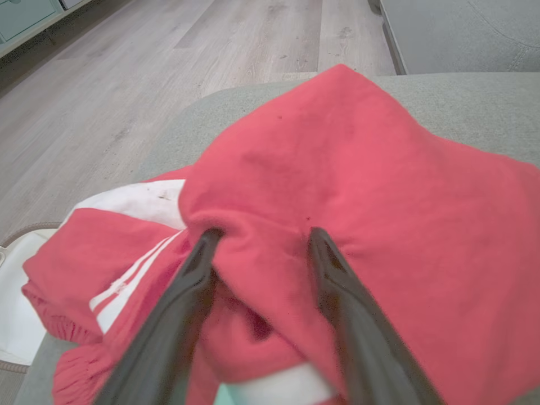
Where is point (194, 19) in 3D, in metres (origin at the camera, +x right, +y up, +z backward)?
(-0.445, 1.078, -1.637)

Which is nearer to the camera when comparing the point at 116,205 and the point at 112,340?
the point at 112,340

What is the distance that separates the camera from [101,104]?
3.631 ft

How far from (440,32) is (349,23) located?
91.3cm

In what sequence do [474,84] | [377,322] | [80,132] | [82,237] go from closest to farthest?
[377,322] < [82,237] < [474,84] < [80,132]

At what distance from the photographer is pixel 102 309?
0.120 meters

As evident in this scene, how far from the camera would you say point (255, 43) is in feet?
4.321

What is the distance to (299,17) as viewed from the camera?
1.478m

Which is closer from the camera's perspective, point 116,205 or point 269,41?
point 116,205

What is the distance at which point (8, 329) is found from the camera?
0.432m

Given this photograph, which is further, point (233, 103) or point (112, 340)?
point (233, 103)

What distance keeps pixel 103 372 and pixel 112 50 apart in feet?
5.929

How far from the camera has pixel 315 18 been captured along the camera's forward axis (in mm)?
1445

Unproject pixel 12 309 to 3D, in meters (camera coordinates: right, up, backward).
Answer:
(-0.460, -0.191, -0.455)

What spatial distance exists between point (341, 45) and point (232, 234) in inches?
53.33

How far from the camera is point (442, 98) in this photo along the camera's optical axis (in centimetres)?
25.8

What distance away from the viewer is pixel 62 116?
1083mm

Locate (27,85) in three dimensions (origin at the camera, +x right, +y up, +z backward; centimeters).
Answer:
(-120.8, 58.9, -132.6)

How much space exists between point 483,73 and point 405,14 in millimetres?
700

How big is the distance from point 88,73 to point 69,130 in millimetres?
497

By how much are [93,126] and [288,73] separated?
0.764 meters

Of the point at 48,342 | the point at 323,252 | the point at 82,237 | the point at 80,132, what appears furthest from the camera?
the point at 80,132

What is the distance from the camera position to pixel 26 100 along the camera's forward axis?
47.84 inches
